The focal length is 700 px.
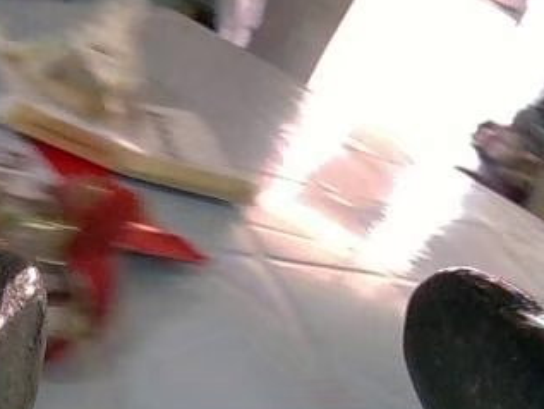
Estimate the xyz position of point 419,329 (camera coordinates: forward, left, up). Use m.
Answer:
(0.103, -0.021, -0.018)

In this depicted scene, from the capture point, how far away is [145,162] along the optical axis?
0.367m

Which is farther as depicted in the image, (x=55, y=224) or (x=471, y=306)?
(x=55, y=224)

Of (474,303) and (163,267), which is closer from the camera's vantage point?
(474,303)

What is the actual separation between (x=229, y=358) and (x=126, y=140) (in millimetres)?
156

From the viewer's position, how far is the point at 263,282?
35.5cm

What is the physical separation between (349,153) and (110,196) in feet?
1.596

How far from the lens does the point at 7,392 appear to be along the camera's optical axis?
76mm

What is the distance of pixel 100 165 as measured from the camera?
355 millimetres

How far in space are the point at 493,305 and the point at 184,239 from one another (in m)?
0.257

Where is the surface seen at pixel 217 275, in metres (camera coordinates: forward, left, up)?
(0.335, 0.027, -0.034)

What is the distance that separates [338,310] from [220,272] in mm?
73

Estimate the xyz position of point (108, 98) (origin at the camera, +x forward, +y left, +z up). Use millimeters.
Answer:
(392, 93, 60)

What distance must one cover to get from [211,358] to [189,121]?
23.2 centimetres

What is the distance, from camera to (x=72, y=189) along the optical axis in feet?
0.743

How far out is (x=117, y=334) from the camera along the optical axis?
251 millimetres

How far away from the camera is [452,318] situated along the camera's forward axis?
95 millimetres

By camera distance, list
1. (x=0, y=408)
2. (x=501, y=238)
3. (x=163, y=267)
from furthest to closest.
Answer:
(x=501, y=238), (x=163, y=267), (x=0, y=408)

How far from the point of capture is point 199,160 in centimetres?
43.0

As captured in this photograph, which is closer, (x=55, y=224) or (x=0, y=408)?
(x=0, y=408)

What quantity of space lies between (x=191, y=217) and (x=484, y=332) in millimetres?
300

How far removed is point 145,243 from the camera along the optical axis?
0.305 metres

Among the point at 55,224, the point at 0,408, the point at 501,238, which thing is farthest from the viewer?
the point at 501,238
